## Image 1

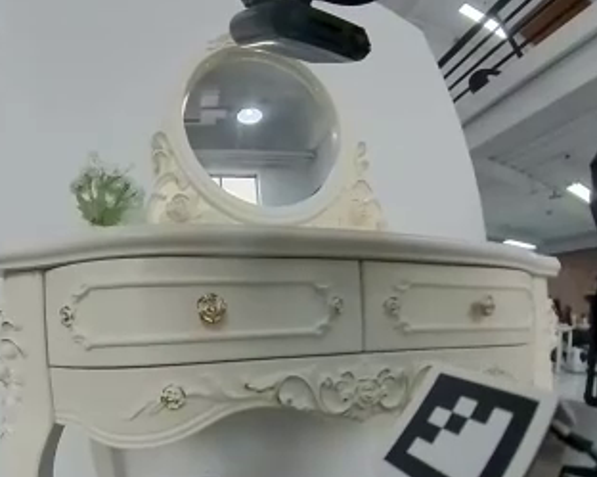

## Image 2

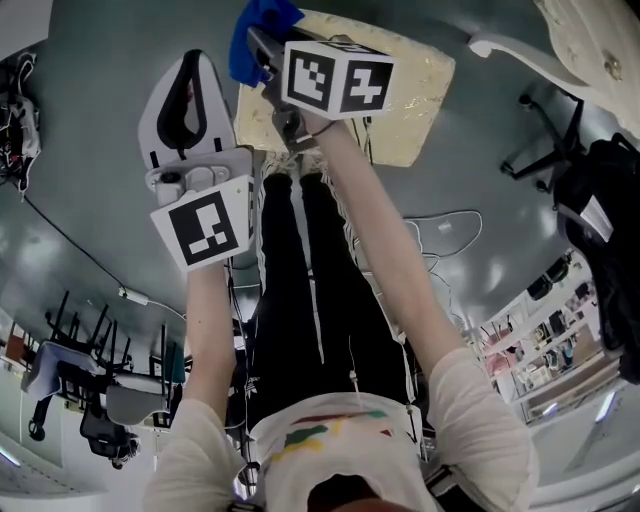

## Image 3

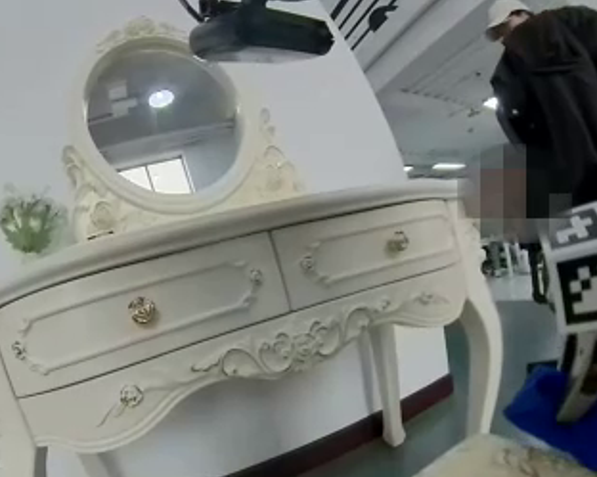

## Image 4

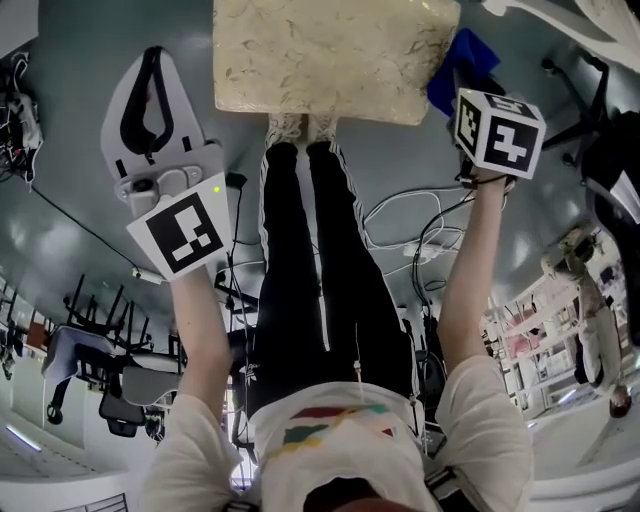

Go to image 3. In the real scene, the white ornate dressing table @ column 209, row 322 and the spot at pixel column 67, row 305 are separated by one hundred eighty-one millimetres, point to point.
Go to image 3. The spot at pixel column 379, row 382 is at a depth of nine hundred millimetres.
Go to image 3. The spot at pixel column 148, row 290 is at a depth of three hundred thirteen millimetres.
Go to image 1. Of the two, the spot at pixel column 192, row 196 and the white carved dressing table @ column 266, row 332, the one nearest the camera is the white carved dressing table @ column 266, row 332.
